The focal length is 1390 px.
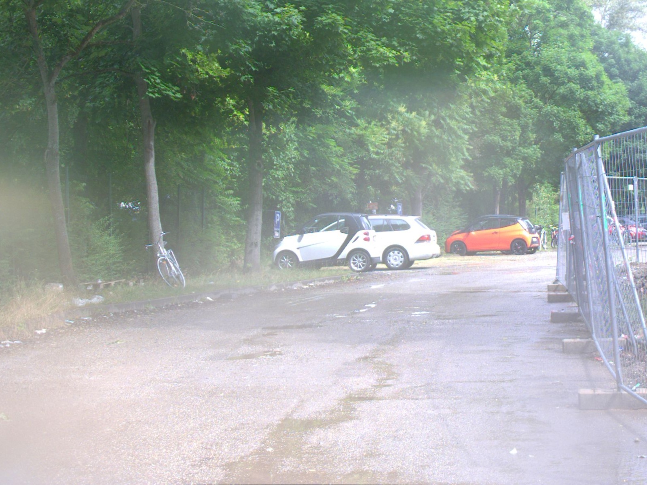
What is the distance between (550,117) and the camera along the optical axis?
206 feet

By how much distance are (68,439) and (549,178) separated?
58059 millimetres

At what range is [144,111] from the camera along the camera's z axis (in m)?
27.3

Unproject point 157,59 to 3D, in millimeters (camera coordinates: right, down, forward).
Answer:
(-2791, -3054, 23204)

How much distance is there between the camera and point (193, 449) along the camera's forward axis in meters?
9.00

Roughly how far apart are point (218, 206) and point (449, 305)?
14.8 meters

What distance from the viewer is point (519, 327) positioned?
17.0m

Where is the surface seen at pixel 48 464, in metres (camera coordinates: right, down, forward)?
(-1.68, 1.35, 8.46)

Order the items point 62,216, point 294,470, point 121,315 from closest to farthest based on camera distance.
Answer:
1. point 294,470
2. point 121,315
3. point 62,216

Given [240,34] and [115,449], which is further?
[240,34]

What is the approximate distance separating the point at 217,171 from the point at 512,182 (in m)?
26.3

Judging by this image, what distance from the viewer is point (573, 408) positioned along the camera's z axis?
34.6 ft

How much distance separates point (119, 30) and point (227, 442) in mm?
16025

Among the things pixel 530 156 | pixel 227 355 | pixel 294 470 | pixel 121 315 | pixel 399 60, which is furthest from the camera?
pixel 530 156

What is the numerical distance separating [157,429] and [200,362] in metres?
3.92

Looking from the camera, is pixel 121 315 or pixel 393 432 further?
pixel 121 315

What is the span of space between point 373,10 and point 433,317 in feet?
28.4

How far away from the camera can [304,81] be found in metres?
25.6

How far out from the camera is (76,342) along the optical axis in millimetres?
15887

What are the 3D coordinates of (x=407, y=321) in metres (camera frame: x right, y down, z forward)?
(1.09, 1.03, 18.15)

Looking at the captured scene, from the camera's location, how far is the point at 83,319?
1864cm

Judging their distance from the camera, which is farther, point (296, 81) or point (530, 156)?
point (530, 156)

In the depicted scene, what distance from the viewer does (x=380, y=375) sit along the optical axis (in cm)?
1267
